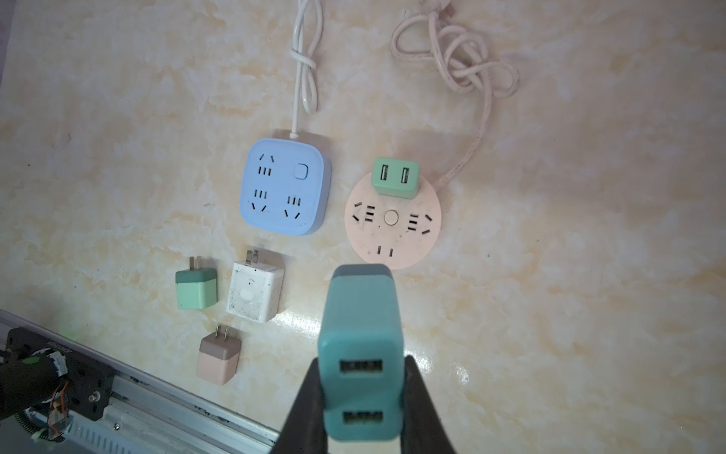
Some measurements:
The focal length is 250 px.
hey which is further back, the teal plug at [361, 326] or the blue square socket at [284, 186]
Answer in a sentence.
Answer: Checking the teal plug at [361, 326] against the blue square socket at [284, 186], the farther from the camera turns out to be the blue square socket.
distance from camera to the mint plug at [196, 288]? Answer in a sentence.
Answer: In this image, the depth of the mint plug at [196, 288] is roughly 311 millimetres.
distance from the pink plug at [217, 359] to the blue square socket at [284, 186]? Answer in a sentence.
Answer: The pink plug at [217, 359] and the blue square socket at [284, 186] sit about 210 millimetres from each other.
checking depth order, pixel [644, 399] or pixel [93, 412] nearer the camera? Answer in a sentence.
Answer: Pixel [644, 399] and pixel [93, 412] differ in depth, and the closer of them is pixel [644, 399].
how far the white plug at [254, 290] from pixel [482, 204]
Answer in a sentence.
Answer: distance from the white plug at [254, 290] to pixel [482, 204] is roughly 268 millimetres
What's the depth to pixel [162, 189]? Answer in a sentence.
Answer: Seen from the camera, pixel [162, 189] lies at a depth of 355 millimetres.
